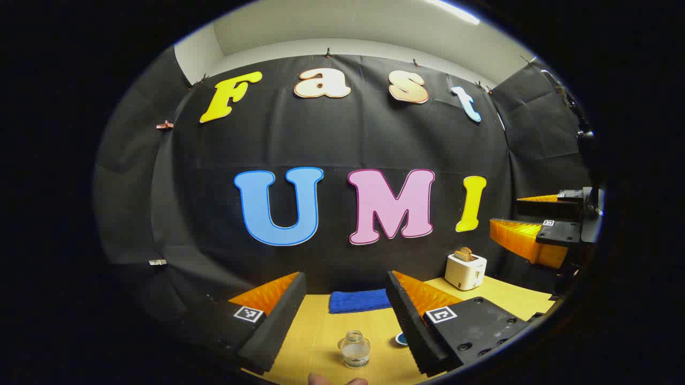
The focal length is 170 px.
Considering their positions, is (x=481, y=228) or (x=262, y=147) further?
(x=481, y=228)

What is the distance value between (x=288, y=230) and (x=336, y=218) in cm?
17.1

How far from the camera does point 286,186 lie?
21.91 inches

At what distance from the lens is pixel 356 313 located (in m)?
0.518

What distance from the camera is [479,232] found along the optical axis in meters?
0.650

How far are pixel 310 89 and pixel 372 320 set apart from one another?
1.066m

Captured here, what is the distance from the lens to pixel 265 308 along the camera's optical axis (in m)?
0.074

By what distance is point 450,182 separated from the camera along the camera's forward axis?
614 mm

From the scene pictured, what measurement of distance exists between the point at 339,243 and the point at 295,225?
0.169 metres

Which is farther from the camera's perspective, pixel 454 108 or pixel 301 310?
pixel 454 108

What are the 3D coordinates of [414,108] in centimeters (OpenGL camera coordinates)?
(31.1, 43.1, -60.7)

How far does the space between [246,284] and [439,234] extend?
871 mm

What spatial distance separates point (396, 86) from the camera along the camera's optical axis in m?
0.604

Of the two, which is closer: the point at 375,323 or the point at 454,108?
the point at 375,323

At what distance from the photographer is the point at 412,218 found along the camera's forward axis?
60.1 centimetres

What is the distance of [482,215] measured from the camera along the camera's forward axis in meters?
0.640

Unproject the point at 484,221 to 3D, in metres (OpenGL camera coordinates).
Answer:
(0.726, -0.148, -0.645)

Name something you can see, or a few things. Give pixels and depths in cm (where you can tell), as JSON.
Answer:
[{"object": "pale wooden table", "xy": [321, 331]}, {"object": "folded blue towel", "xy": [360, 301], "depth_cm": 56.0}, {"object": "small clear glass jar-like bottle", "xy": [354, 349]}, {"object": "round teal coaster", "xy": [402, 338]}, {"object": "white toaster", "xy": [465, 270], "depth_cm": 51.9}]
